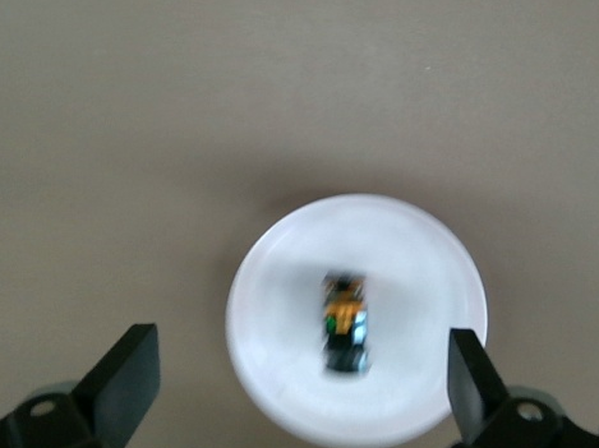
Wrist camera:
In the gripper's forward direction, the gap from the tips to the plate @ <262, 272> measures 0.190 metres.
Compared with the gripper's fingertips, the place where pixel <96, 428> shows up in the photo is lower.
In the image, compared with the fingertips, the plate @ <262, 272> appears higher.
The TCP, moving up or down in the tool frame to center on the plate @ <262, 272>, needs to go 0.044 metres down.
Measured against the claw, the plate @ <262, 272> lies left.
